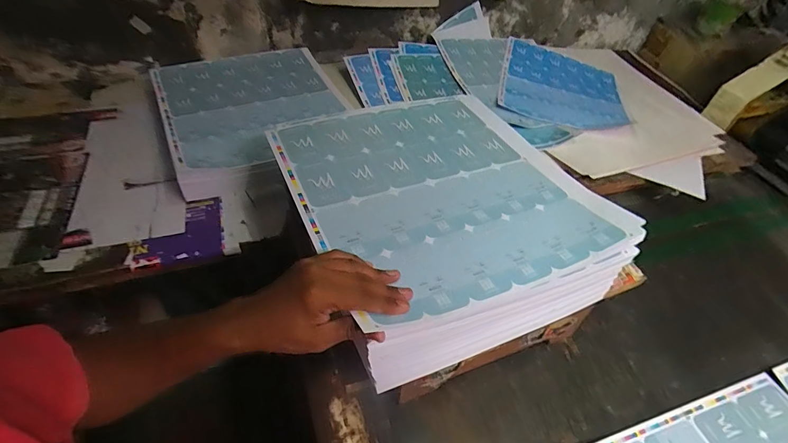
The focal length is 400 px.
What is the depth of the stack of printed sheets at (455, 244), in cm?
58.4
